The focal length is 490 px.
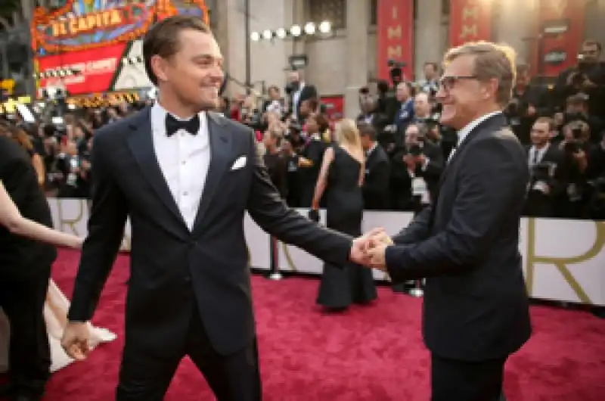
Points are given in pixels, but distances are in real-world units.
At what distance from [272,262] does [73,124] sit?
7259 mm

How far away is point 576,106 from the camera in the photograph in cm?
536

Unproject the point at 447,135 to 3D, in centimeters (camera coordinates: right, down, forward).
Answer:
(170, -76, 570)

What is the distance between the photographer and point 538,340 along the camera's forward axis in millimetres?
3789

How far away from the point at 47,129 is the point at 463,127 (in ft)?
34.4

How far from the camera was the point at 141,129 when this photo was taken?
1.62 meters

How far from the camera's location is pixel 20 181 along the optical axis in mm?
2576

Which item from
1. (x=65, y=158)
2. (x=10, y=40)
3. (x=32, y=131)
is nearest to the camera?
(x=65, y=158)

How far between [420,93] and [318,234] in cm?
487

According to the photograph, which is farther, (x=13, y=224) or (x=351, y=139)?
(x=351, y=139)

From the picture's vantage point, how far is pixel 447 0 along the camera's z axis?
13.7m

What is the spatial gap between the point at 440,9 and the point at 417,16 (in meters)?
0.65

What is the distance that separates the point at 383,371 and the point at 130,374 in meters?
2.12

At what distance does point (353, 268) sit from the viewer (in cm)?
468

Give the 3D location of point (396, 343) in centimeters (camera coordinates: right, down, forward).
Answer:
(73, 111, 378)

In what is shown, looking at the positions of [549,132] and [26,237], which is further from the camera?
[549,132]

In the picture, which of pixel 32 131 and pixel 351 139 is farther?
pixel 32 131

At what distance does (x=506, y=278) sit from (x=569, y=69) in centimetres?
551

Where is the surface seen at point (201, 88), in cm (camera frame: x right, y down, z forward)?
(-34, -37, 162)

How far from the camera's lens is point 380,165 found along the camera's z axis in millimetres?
5219

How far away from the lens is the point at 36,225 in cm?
220

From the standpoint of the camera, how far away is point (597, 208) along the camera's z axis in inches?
174

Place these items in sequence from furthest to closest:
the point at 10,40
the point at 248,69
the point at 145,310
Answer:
the point at 10,40, the point at 248,69, the point at 145,310
